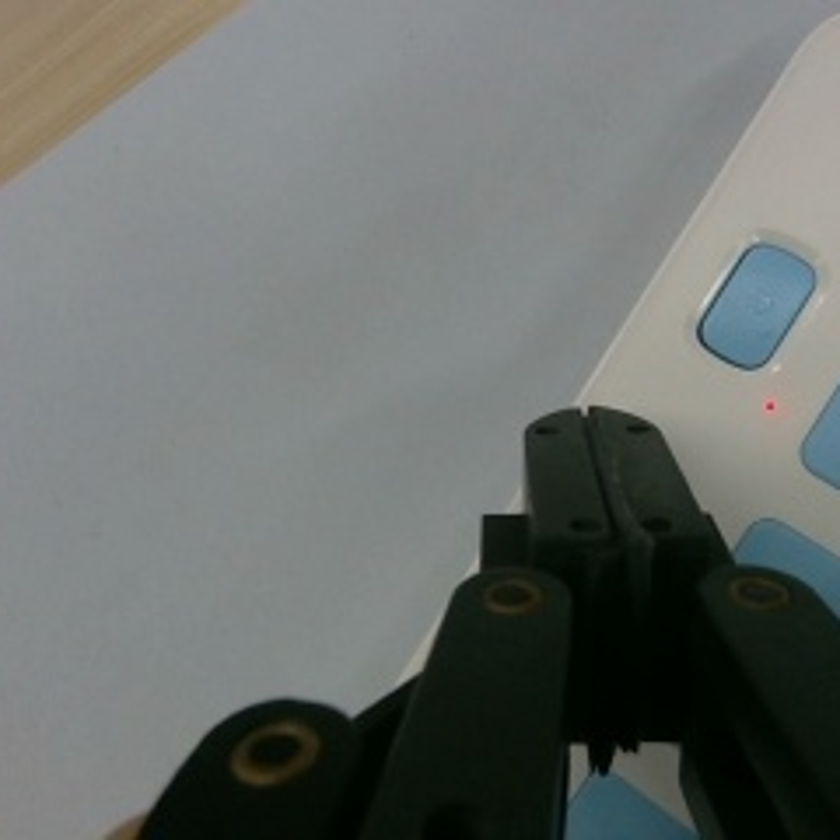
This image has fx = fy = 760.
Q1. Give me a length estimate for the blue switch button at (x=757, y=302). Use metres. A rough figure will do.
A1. Best guess, 0.02 metres.

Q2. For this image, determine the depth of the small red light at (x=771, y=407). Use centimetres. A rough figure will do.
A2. Roughly 11 centimetres from the viewpoint.

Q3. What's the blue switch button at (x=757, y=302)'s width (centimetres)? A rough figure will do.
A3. I'd put it at 1 centimetre.

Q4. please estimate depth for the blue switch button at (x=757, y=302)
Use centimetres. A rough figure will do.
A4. 11 centimetres.

